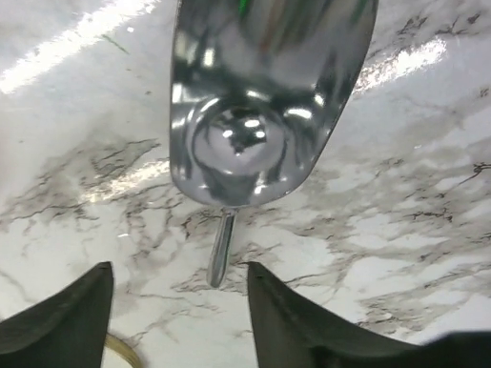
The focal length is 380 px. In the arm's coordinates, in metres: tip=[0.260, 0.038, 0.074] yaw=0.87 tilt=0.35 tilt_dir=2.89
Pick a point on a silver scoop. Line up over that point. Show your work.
Silver scoop: pixel (270, 124)
Going straight down, the gripper lands at: (202, 196)
Offset right in the picture ~ 0.030 m
Offset up in the picture ~ 0.056 m
Picture right, in the arm's axes = (cos(yaw), sin(yaw)) = (cos(0.87), sin(0.87)) = (0.645, 0.764)
Picture up, in the arm's axes = (-sin(yaw), cos(yaw)) = (-0.764, 0.645)
Move = offset right * picture right + offset up * picture up = 0.030 * (0.645, 0.764) + 0.056 * (-0.764, 0.645) = (-0.023, 0.059) m
Target = tip + move = (0.260, 0.038) + (-0.023, 0.059) = (0.237, 0.097) m
Distance to move = sqrt((-0.023)**2 + 0.059**2) = 0.063 m
Lined up before the move (within 0.02 m)? 0.063 >= 0.02, so no
